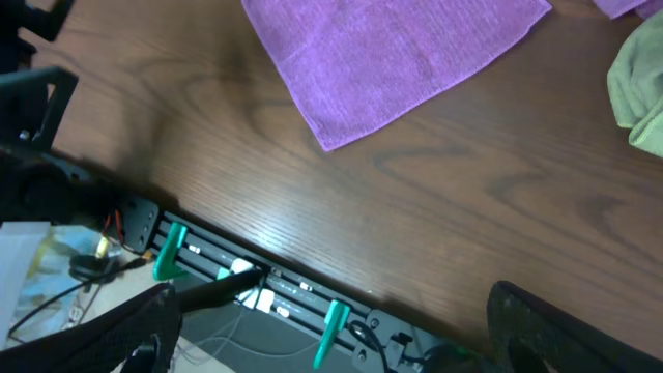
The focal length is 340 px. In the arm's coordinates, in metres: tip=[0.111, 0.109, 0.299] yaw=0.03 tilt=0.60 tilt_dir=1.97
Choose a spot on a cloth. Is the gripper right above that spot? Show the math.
Cloth: at (636, 70)
Where the gripper would land: (392, 246)
Error right in the picture ≈ 0.242 m
Error up in the picture ≈ 0.176 m
Picture right, in the arm's axes = (cos(yaw), sin(yaw)) = (cos(0.03), sin(0.03)) = (1.000, 0.030)
Picture up, in the arm's axes = (-sin(yaw), cos(yaw)) = (-0.030, 1.000)
Move = error right × picture right + error up × picture up = 0.242 × (1.000, 0.030) + 0.176 × (-0.030, 1.000) = (0.237, 0.183) m
New position = tip + move = (0.111, 0.109) + (0.237, 0.183) = (0.348, 0.292) m
Distance to move = √(0.237² + 0.183²) = 0.299 m
Lined up (within 0.02 m)? 0.299 ≥ 0.02, so no
